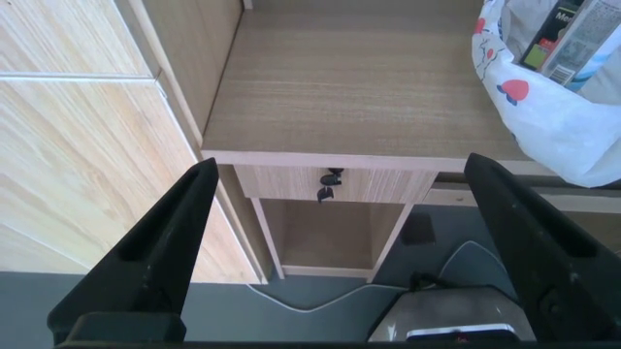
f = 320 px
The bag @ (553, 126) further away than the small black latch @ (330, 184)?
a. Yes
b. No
b.

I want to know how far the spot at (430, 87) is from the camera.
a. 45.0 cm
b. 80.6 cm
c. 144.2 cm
a.

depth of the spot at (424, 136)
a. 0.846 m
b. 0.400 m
b.

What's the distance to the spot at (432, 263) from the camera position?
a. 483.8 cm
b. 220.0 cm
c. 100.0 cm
c.

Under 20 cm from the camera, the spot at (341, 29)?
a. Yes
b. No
b.

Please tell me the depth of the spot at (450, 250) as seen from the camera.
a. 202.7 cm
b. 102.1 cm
b.

